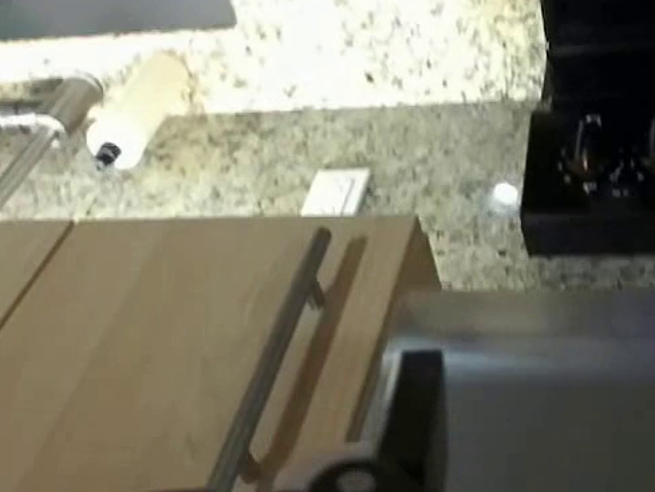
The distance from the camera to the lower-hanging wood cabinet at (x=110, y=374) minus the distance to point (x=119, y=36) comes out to -74 cm.
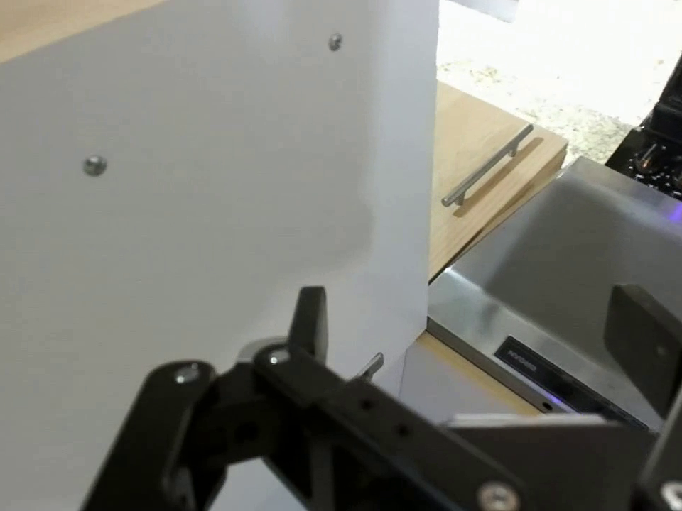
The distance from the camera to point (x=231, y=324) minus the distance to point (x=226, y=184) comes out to 5 cm.
